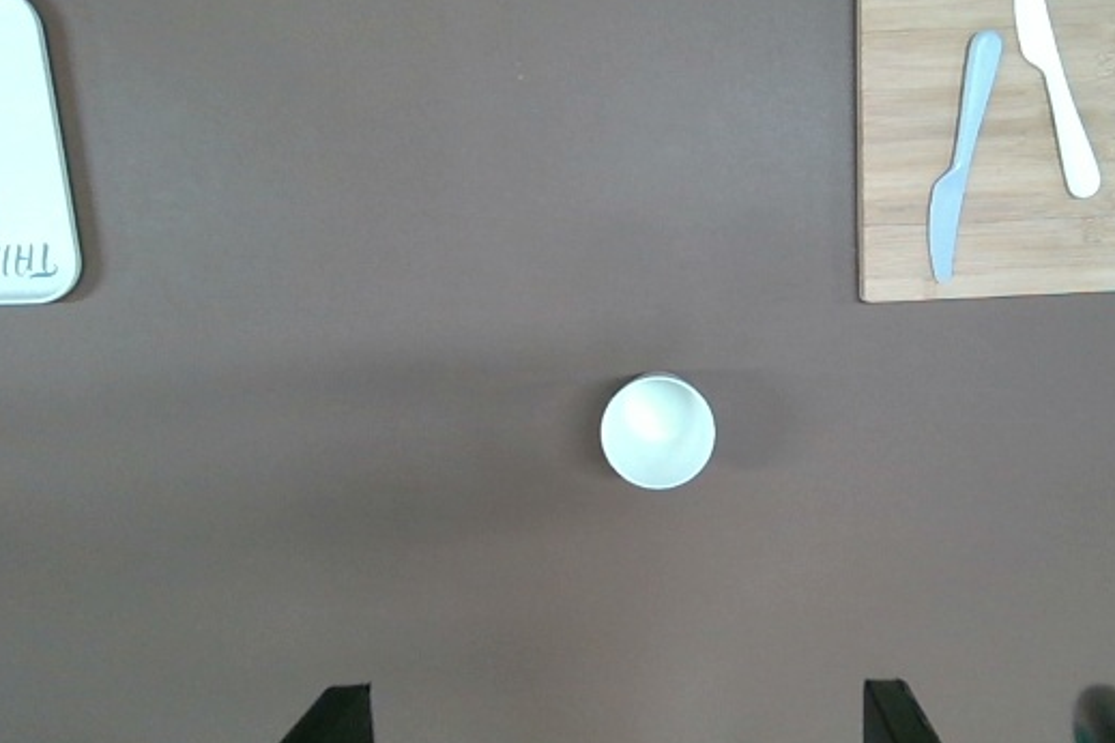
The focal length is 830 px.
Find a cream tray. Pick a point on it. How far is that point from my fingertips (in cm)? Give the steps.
Where the fingertips would meet: pixel (617, 694), depth ~ 16.4 cm
Cream tray: pixel (24, 142), depth ~ 58.7 cm
Forward = object depth - fingertip depth = 58.7 - 16.4 = 42.3 cm
Right of the fingertips ~ -45.1 cm
Down from the fingertips ~ -23.8 cm
Straight-line distance = sqrt(forward**2 + right**2 + down**2) = sqrt(42.3**2 + (-45.1)**2 + (-23.8)**2) = 66.3 cm
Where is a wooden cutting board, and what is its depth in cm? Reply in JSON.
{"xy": [1098, 110], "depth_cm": 58.6}
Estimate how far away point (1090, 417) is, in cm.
63.9
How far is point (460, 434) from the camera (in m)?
0.64
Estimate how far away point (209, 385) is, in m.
0.63
